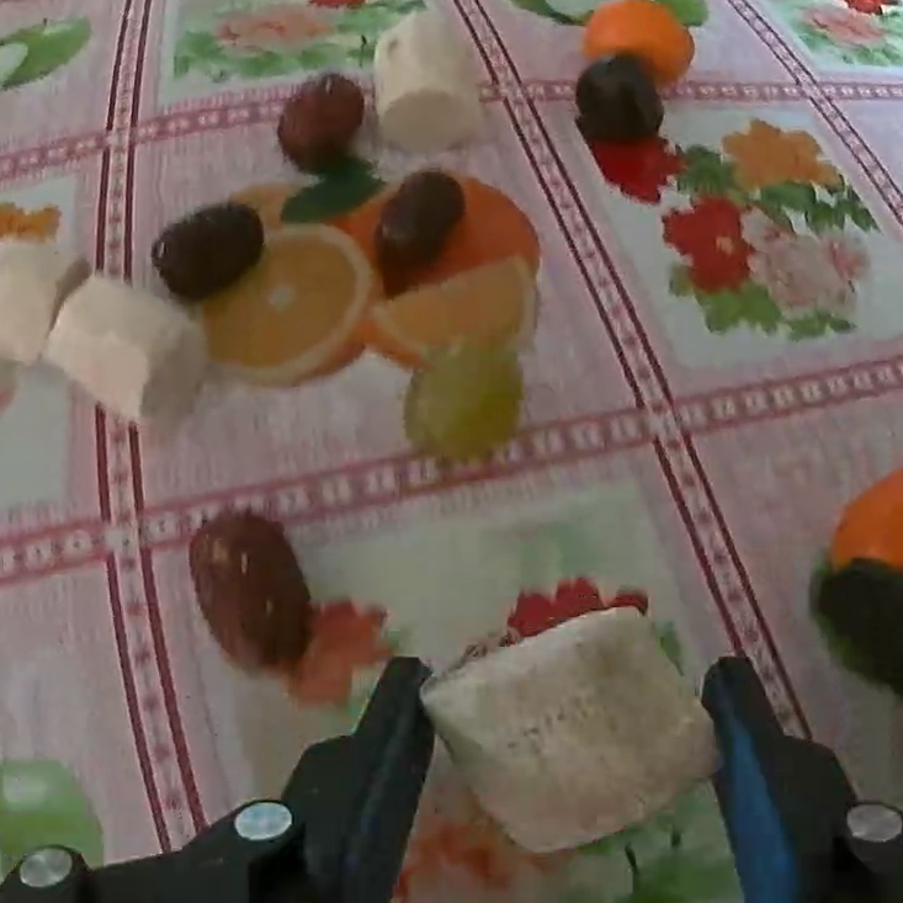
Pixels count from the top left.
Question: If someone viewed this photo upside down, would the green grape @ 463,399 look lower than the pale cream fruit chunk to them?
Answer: Yes

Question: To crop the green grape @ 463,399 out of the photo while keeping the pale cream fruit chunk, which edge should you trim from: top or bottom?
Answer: Top

